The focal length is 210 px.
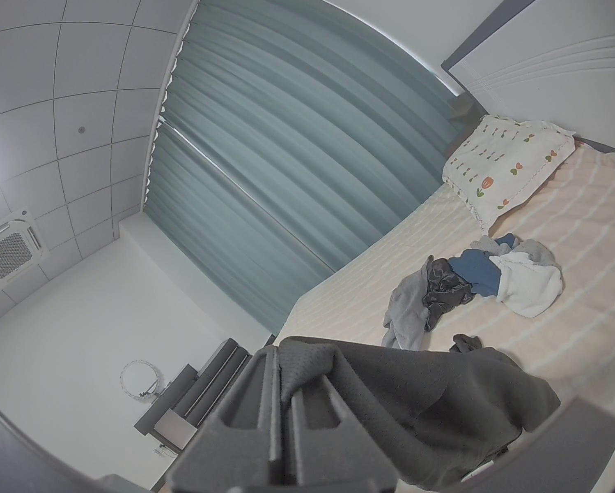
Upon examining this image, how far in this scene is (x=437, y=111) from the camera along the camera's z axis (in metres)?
1.18

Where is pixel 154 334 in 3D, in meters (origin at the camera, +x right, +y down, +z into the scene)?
(-2.035, 1.229, 2.319)

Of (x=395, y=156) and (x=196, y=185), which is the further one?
(x=196, y=185)

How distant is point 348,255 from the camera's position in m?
1.98

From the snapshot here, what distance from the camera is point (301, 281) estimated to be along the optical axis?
2.33 metres

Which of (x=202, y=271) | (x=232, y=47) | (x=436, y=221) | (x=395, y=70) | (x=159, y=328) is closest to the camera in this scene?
(x=436, y=221)

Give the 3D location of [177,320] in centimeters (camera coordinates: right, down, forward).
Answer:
(-181.9, 108.1, 260.8)

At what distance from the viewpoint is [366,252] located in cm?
148.7

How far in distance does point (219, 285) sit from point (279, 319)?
3.401 feet

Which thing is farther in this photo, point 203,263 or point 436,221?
point 203,263

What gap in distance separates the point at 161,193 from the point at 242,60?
2036mm

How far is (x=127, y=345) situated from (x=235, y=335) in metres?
1.49

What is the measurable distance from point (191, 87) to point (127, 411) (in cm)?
374.1

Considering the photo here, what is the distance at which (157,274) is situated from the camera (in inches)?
103.37

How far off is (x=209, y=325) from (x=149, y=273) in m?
1.24

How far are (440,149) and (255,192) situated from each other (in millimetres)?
1584

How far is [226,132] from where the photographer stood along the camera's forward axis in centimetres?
171.4

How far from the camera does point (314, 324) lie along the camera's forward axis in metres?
1.28

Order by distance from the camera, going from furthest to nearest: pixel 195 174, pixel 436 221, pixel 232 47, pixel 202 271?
pixel 202 271 → pixel 195 174 → pixel 232 47 → pixel 436 221

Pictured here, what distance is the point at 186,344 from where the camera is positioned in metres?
2.51

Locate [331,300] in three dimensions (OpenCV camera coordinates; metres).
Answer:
(0.155, 0.346, 1.355)

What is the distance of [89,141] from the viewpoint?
4.024 feet

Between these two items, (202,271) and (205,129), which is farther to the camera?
(202,271)
